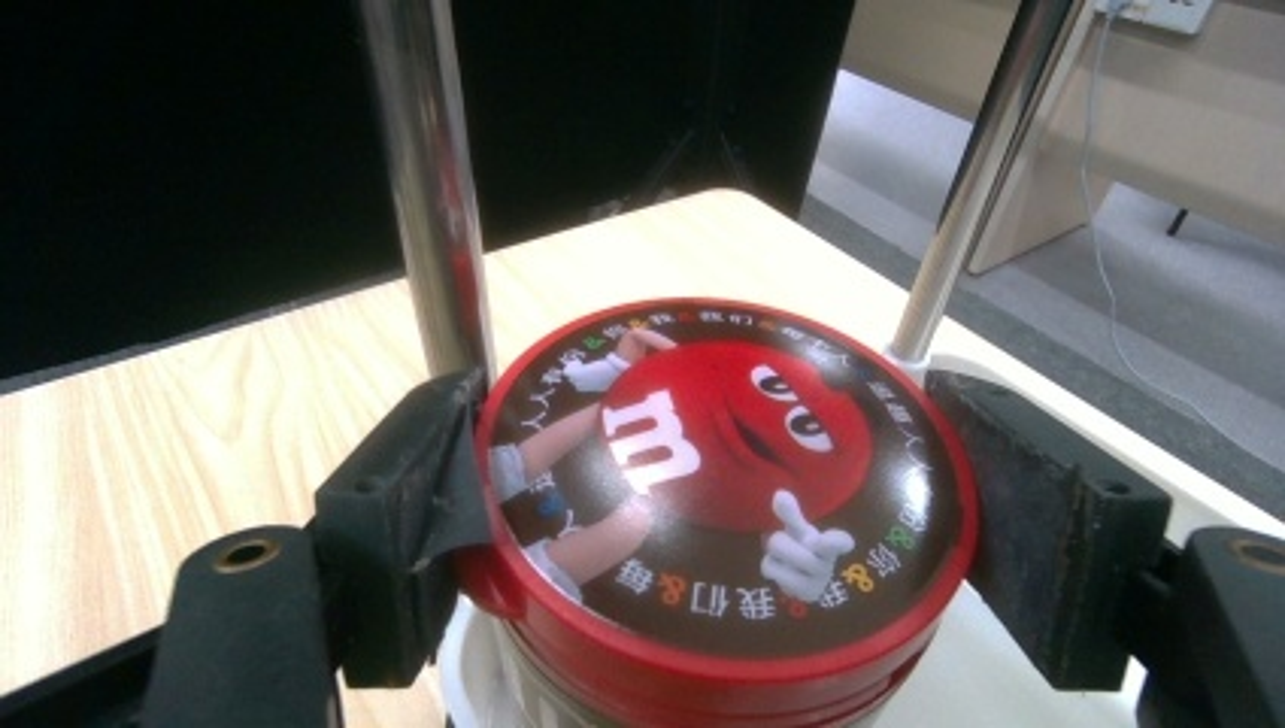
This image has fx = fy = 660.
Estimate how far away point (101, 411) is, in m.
0.297
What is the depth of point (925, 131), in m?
1.891
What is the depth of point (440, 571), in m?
0.073
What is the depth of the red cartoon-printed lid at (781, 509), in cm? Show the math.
True size ≈ 5.8 cm
Edge pixels: (495, 509), (974, 509)
Size in pixels = 974 − 495 = 479 px
Depth = focal length × true size / size in pixels = 660 × 5.8 / 479 = 8.0 cm
